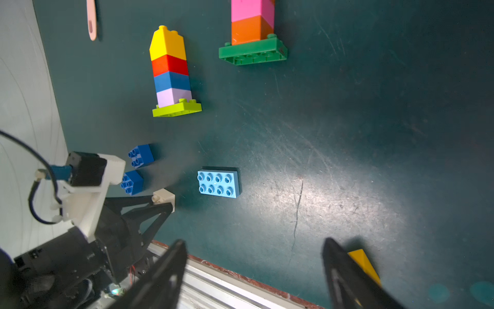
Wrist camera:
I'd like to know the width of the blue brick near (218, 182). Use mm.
33

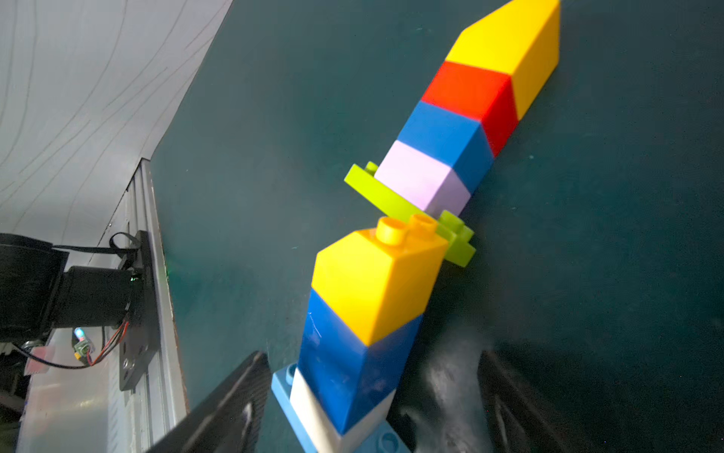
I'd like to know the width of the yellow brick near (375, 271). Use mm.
45

